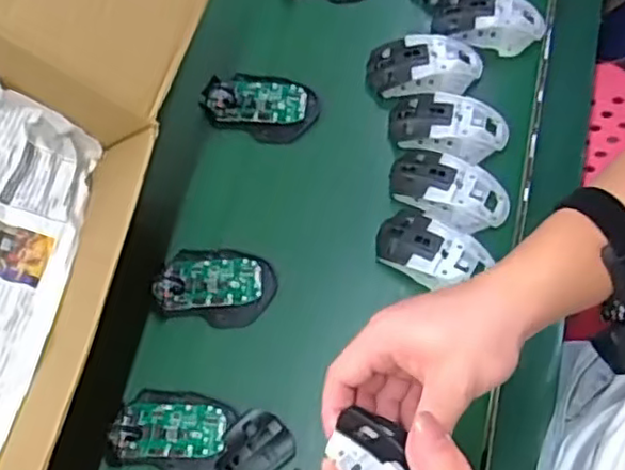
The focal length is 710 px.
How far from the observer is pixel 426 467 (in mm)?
337

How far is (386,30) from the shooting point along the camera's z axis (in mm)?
763

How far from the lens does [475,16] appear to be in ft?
2.384

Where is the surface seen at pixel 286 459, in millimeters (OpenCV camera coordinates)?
(-21, 190, 587)

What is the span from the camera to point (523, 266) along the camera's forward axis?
405mm

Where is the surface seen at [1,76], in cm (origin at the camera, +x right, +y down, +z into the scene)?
(-22.8, -11.5, 56.7)

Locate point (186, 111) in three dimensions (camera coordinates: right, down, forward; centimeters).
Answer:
(-12.3, -12.1, 74.0)

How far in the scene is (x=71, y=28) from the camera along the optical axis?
0.547 metres

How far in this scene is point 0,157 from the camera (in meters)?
0.594

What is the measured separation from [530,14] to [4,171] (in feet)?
1.709

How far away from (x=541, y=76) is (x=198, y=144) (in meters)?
0.358

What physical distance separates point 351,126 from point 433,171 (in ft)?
0.380

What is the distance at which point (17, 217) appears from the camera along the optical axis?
0.590 meters

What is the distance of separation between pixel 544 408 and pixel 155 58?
443 mm

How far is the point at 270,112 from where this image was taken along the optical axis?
2.407 ft

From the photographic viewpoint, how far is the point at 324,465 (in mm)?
399
